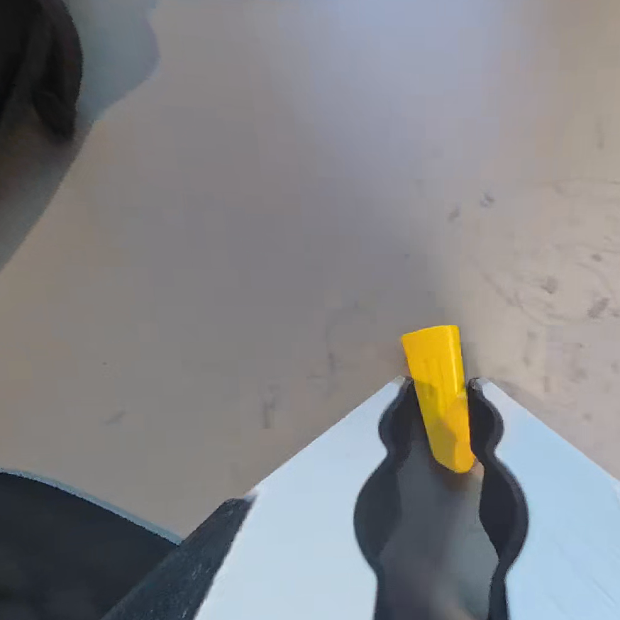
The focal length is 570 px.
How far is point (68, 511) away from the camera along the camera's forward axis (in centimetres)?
16.1

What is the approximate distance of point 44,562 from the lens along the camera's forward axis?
14.8 cm

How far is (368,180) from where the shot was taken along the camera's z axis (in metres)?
0.173

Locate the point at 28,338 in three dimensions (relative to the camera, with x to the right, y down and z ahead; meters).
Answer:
(-0.076, 0.012, 0.189)

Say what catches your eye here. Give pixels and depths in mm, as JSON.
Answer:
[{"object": "grey table", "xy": [615, 202], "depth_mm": 151}]

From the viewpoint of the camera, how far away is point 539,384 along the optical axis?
5.65 inches

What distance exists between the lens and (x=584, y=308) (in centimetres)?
14.6

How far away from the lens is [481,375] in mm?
149

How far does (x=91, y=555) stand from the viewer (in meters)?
0.149

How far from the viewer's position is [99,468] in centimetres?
17.2
